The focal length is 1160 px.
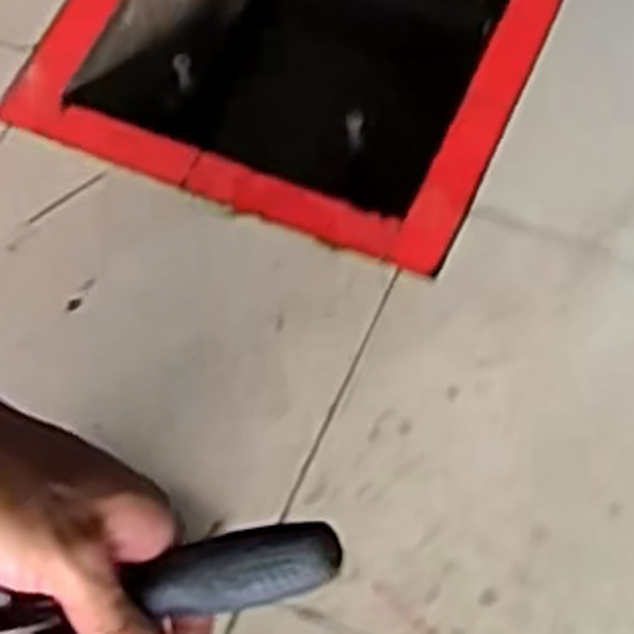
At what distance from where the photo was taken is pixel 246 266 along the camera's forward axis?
1.761 m

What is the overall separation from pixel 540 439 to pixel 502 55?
804mm

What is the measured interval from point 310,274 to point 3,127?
22.07 inches

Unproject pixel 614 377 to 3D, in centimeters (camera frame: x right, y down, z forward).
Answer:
(44.0, 8.9, 169.6)

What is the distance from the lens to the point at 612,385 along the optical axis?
1.690 m

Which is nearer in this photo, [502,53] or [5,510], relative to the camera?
[5,510]

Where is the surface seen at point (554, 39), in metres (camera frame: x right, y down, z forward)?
(0.434, -0.505, 2.140)

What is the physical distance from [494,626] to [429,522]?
0.173 m

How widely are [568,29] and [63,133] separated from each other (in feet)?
3.077

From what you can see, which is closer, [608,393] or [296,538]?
[296,538]

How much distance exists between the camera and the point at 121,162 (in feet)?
6.109

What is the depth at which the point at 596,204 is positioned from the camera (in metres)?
1.795

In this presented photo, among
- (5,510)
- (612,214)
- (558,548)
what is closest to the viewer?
(5,510)

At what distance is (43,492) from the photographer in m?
0.423

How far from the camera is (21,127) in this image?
188.0 cm

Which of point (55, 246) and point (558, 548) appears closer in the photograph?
point (558, 548)

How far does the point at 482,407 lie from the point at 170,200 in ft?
1.898

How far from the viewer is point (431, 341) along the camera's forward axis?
67.61 inches

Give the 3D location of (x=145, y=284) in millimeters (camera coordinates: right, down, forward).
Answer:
(-258, -48, 1766)

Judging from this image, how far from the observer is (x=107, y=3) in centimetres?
203.5

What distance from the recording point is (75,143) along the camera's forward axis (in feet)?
6.121

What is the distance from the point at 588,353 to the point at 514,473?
0.215 m

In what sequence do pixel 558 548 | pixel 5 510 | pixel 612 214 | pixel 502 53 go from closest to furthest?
pixel 5 510 → pixel 558 548 → pixel 612 214 → pixel 502 53
